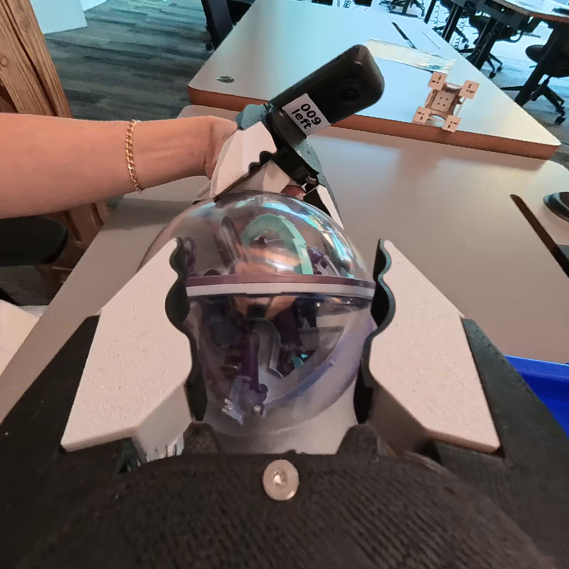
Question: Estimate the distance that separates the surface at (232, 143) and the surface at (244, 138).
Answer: About 1.1 cm

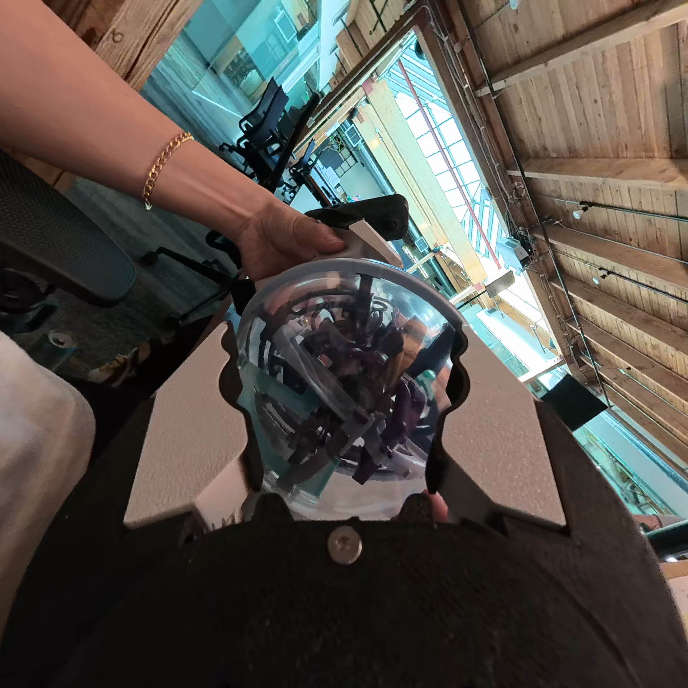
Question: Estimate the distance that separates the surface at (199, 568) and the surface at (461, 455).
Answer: About 5.7 cm

